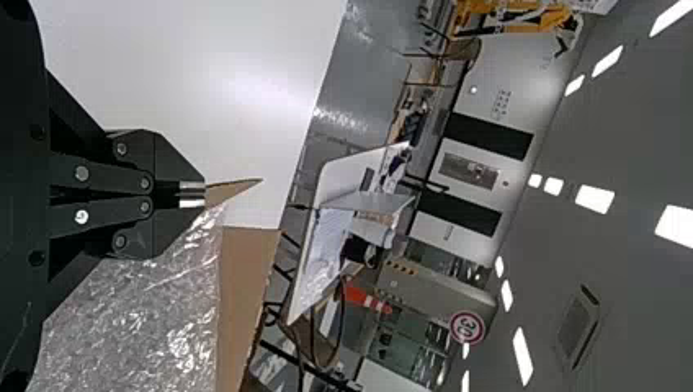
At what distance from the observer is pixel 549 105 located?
29.479 feet

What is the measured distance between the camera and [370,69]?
318.9 centimetres

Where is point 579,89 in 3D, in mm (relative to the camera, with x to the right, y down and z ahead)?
(5054, -2304, 7621)

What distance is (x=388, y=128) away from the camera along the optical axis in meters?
4.39

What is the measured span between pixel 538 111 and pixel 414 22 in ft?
22.12

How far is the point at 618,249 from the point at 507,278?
14.487 feet

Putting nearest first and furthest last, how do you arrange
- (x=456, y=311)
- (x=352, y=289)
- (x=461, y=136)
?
(x=352, y=289) < (x=456, y=311) < (x=461, y=136)

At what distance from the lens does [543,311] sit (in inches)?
191.45

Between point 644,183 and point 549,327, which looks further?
point 549,327

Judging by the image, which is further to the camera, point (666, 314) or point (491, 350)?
point (491, 350)

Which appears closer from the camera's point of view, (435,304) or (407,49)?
(407,49)

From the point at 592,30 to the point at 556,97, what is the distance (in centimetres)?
167.4

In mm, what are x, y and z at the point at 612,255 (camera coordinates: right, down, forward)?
(2723, 627, 3597)

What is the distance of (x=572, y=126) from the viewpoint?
711.1 cm

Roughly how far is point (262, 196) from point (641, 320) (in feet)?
11.25

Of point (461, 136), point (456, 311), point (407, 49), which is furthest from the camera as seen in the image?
point (461, 136)

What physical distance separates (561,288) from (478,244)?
5.54 metres

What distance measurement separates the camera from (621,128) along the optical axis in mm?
4638

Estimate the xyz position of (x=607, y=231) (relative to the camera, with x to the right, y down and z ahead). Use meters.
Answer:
(2.909, 0.408, 3.917)

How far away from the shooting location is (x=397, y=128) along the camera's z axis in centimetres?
462.9

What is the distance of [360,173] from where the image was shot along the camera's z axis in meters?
1.40

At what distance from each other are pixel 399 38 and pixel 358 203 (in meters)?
2.96

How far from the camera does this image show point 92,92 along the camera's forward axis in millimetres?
275
